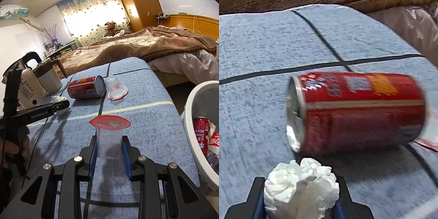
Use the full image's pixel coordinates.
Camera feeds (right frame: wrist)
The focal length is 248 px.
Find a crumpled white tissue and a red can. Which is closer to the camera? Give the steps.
Crumpled white tissue: pixel (301, 205), depth: about 9.6 cm
Red can: pixel (357, 111), depth: about 13.4 cm
Compare the depths: 9.6 < 13.4
Answer: crumpled white tissue
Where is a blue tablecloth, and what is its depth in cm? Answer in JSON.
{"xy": [228, 117], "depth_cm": 17.2}
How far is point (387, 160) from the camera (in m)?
0.16
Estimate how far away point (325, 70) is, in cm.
22.6
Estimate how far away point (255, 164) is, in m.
0.15
